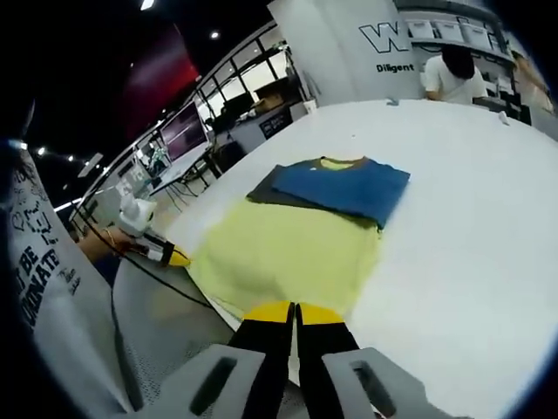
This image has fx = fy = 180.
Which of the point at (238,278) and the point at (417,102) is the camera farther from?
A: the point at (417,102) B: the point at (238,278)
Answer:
A: the point at (417,102)
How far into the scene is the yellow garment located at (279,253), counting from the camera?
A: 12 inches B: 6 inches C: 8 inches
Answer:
A: 12 inches
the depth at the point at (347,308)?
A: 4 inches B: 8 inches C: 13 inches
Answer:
B: 8 inches
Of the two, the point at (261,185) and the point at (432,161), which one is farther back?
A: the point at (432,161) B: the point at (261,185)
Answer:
B: the point at (261,185)
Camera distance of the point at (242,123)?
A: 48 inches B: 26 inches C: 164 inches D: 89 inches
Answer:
D: 89 inches
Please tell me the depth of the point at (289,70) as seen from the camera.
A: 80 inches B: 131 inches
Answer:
A: 80 inches
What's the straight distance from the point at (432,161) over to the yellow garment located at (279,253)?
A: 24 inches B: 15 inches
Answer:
B: 15 inches
